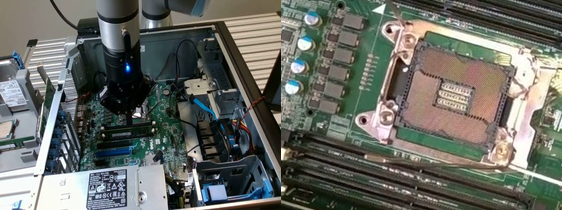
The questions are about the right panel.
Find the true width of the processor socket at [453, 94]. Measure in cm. 5.8cm
